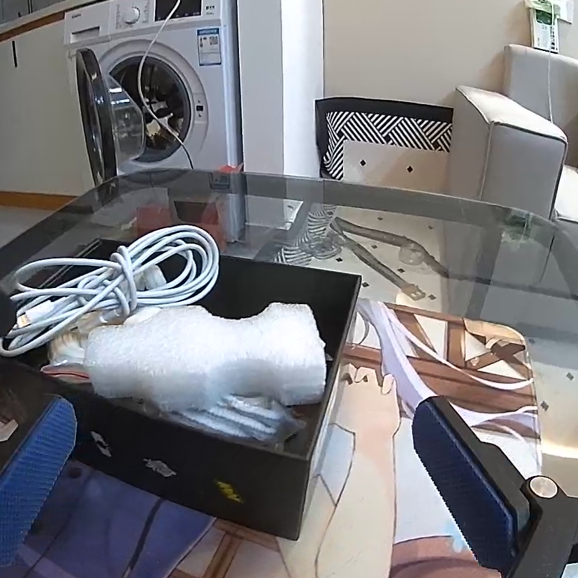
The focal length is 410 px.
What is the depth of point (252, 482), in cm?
14.2
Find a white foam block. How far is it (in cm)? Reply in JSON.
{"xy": [211, 359], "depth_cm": 14.6}
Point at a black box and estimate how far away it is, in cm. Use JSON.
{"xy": [226, 485], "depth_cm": 15.1}
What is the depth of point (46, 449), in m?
0.087
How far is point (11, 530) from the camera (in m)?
0.064
